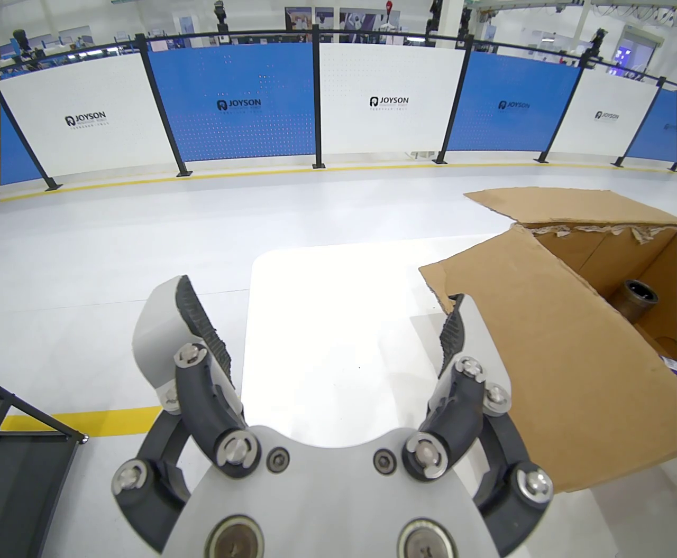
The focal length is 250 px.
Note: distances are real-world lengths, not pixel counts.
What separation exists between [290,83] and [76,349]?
8.442 feet

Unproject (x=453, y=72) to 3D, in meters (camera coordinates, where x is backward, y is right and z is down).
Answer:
(-2.386, 1.237, -2.122)

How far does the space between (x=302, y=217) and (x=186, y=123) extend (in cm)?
155.3

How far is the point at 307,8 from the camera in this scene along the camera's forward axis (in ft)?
14.87

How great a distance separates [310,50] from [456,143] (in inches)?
72.63

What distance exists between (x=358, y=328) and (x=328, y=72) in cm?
275.2

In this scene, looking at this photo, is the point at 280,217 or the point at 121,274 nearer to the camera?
the point at 121,274

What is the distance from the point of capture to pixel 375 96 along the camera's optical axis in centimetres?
243.6

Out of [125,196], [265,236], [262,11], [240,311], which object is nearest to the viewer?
[240,311]

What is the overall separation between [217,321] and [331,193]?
60.76 inches

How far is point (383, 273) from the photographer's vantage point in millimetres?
462

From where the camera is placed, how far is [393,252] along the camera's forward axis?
1.666 ft

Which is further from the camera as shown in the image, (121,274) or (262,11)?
(262,11)

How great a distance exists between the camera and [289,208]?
205.9 centimetres

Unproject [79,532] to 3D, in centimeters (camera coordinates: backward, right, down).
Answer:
(-67.5, -79.0, 78.6)

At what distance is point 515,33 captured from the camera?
426.7 centimetres

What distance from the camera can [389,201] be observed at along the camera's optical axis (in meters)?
2.19

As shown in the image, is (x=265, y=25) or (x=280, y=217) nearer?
(x=280, y=217)

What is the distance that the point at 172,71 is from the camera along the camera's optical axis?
2.03m

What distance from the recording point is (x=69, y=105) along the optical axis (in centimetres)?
201.6

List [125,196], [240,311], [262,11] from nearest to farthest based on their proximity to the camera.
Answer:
[240,311] < [125,196] < [262,11]

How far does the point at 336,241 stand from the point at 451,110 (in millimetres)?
2198

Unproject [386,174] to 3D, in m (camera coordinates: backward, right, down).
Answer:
(-2.615, 0.602, -1.151)
